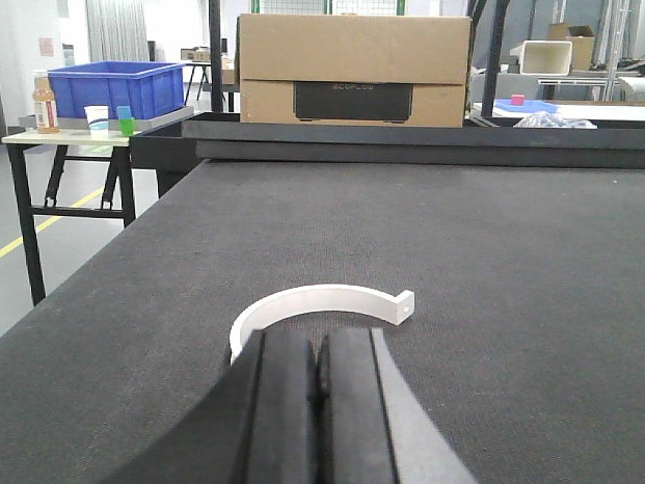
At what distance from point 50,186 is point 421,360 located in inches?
59.22

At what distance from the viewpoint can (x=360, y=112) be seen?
1.045 meters

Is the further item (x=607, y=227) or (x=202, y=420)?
(x=607, y=227)

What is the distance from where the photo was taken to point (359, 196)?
0.842m

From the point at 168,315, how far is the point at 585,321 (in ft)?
1.243

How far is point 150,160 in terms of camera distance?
1436 millimetres

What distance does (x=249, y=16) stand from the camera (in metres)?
1.008

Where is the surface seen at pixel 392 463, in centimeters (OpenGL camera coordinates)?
(1.0, -3.1, -7.4)

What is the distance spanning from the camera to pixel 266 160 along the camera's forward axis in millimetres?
1069

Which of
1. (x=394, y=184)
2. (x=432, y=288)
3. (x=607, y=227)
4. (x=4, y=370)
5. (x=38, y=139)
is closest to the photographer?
(x=4, y=370)

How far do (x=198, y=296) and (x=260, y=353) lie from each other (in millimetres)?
422

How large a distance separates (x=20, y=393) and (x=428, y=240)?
0.473 meters

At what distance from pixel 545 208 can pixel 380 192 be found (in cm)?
25.5

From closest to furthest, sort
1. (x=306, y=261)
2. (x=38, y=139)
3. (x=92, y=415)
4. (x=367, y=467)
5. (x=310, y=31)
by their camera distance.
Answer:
1. (x=367, y=467)
2. (x=92, y=415)
3. (x=306, y=261)
4. (x=310, y=31)
5. (x=38, y=139)

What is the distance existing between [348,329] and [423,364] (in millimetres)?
325

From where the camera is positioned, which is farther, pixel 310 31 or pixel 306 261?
pixel 310 31

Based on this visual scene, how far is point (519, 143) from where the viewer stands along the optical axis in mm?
1044

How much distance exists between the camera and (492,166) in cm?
106.3

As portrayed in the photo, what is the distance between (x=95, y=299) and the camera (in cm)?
49.7

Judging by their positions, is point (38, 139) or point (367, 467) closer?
point (367, 467)

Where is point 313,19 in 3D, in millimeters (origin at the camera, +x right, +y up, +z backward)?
(-19, 451, -1022)

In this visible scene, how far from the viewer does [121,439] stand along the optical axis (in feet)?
1.069

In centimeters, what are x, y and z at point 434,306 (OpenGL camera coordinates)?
(10.8, -6.2, -50.1)
